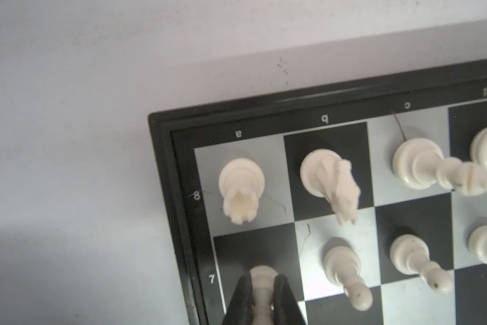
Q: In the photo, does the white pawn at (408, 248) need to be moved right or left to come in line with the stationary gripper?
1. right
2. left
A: 2.
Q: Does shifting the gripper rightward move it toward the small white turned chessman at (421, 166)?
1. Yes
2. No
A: 1.
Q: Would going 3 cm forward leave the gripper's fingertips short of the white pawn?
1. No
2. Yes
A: 1.
